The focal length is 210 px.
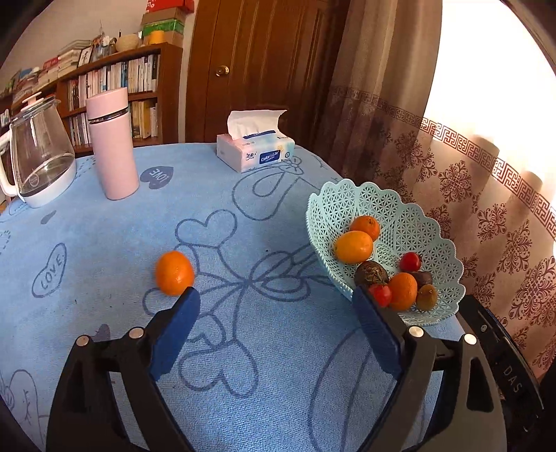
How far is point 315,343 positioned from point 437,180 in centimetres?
60.7

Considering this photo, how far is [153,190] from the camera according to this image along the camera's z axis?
0.286m

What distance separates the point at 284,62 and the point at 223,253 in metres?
1.179

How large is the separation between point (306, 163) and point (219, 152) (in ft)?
0.584

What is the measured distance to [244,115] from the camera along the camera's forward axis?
337mm

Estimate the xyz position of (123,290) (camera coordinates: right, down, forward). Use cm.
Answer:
(-14.9, 6.0, 16.4)

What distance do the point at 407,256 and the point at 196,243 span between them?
0.850ft

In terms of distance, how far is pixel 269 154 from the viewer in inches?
14.79

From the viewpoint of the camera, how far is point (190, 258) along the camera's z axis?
0.687ft

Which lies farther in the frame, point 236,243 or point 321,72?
point 321,72

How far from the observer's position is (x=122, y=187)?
0.254 metres

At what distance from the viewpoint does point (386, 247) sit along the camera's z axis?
272 mm

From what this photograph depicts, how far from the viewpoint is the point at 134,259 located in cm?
19.2

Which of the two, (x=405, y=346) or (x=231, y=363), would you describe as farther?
(x=231, y=363)

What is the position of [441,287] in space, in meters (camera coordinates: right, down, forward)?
(0.200, 0.070, 0.193)

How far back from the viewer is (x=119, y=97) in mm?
178

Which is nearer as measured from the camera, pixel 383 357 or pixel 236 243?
pixel 383 357

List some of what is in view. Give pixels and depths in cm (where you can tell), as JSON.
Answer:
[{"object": "mint lattice fruit basket", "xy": [365, 202], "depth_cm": 29.2}, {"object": "glass kettle", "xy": [38, 153]}, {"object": "tissue box", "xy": [255, 153], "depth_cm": 35.4}, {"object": "loose orange", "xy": [174, 273], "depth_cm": 16.3}, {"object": "pink flask", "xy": [111, 143], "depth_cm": 20.6}]
